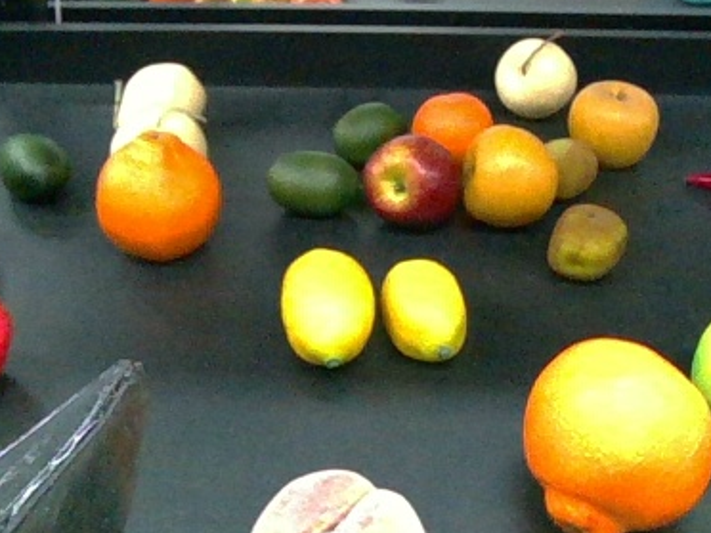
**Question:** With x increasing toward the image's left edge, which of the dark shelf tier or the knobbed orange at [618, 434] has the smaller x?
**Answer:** the knobbed orange

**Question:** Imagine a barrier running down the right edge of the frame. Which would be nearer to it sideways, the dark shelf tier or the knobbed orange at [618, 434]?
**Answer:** the knobbed orange

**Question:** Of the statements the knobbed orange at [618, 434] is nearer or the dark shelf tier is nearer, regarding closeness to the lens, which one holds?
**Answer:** the knobbed orange is nearer

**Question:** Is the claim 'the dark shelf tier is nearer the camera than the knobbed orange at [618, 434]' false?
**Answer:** yes

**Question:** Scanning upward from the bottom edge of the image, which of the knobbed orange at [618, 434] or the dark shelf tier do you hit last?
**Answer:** the dark shelf tier

